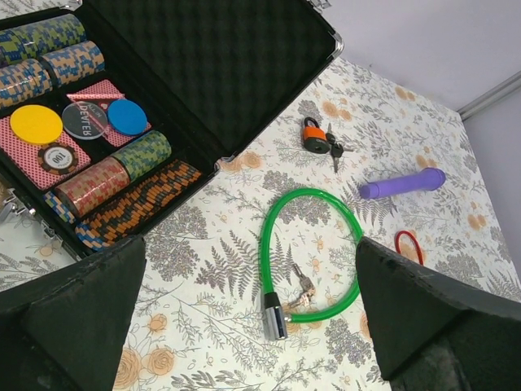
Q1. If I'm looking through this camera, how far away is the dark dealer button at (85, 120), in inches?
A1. About 16.3 inches.

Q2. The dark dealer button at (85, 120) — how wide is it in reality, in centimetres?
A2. About 4.9 centimetres, judging by the image.

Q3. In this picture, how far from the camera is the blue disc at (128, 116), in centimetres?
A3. Around 44.3 centimetres.

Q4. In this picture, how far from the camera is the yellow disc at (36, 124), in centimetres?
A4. About 38.0 centimetres from the camera.

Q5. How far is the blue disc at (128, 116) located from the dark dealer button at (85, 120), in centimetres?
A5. About 5.1 centimetres apart.

